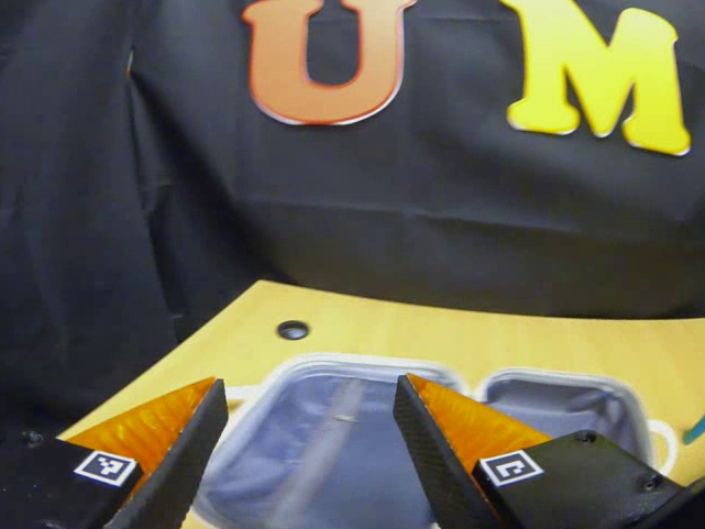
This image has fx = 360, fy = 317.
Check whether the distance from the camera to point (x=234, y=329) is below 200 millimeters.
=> no
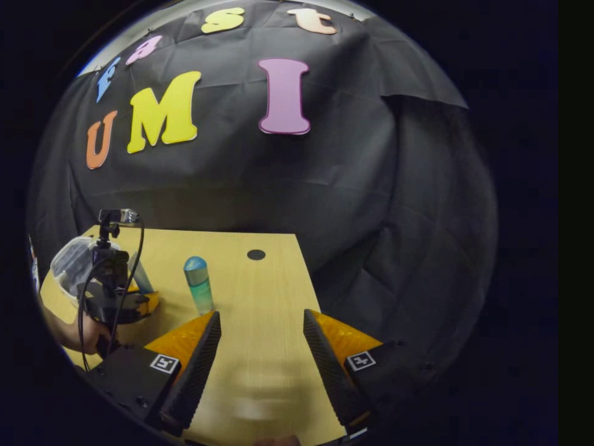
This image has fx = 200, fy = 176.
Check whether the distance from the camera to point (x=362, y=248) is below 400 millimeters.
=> no
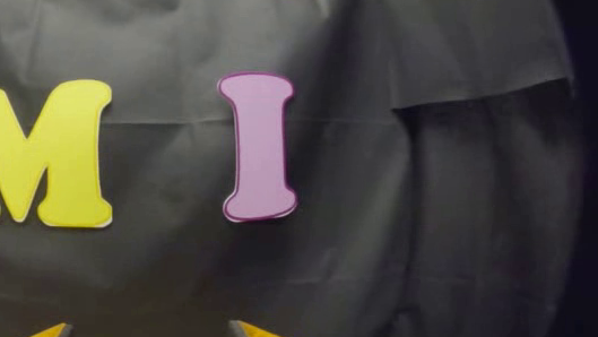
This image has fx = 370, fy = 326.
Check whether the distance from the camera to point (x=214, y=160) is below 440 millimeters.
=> no
